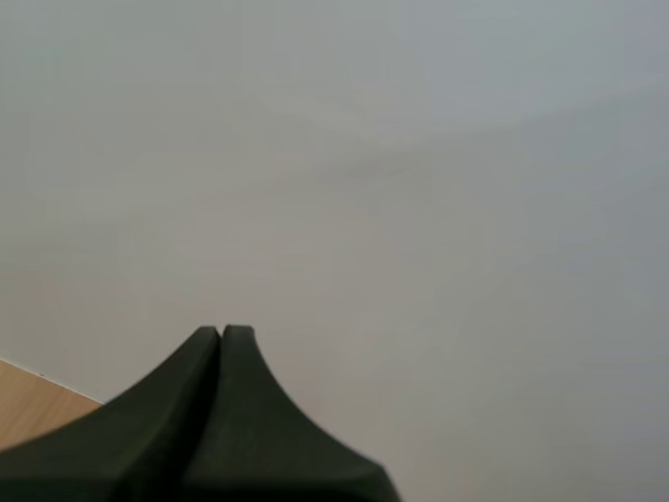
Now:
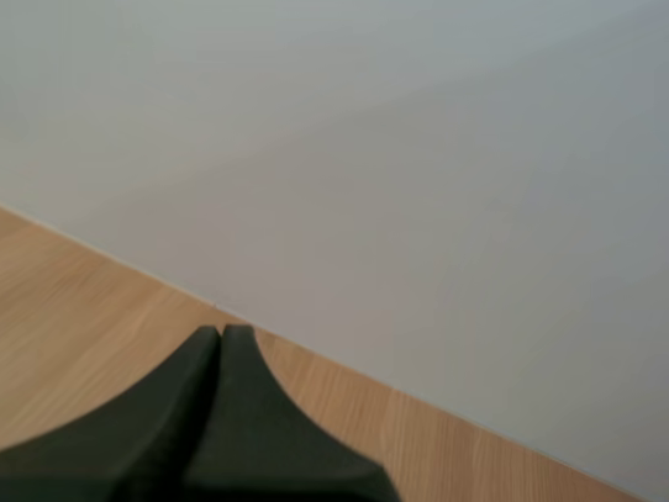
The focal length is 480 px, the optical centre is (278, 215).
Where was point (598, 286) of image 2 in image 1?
[446, 407]
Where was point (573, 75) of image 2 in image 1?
[412, 197]
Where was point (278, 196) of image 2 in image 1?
[77, 286]
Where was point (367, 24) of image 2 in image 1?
[136, 103]
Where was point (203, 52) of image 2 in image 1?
out of view
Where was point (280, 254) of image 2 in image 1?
[97, 341]
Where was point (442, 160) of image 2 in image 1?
[261, 272]
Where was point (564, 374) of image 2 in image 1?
[414, 471]
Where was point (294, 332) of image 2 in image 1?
hidden
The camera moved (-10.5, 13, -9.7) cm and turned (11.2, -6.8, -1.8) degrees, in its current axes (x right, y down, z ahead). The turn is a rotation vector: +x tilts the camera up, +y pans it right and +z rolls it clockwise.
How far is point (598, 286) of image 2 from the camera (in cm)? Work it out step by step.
Match in image 1: (446, 407)
Lens distortion: small
Corrected for the turn = (446, 407) rotated by (-11.2, 6.8, 1.8) degrees = (528, 549)
Parallax in y = 549 - 286 = 263 px
Pixels from centre = 549 - 215 = 334 px
Depth = (focal length * move down - pixels from centre * move ahead) / parallax = (480 * 13 - 334 * (-9.7)) / 263 = (6240 - (-3239.8)) / 263 = 9479.8 / 263 = 36.0 cm
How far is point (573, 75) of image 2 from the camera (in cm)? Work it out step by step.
Match in image 1: (412, 197)
Lens distortion: small
Corrected for the turn = (412, 197) rotated by (-11.2, 6.8, 1.8) degrees = (477, 298)
Parallax in y = 298 - 75 = 223 px
Pixels from centre = 298 - 215 = 83 px
Depth = (focal length * move down - pixels from centre * move ahead) / parallax = (480 * 13 - 83 * (-9.7)) / 223 = (6240 - (-805.1)) / 223 = 7045.1 / 223 = 31.6 cm
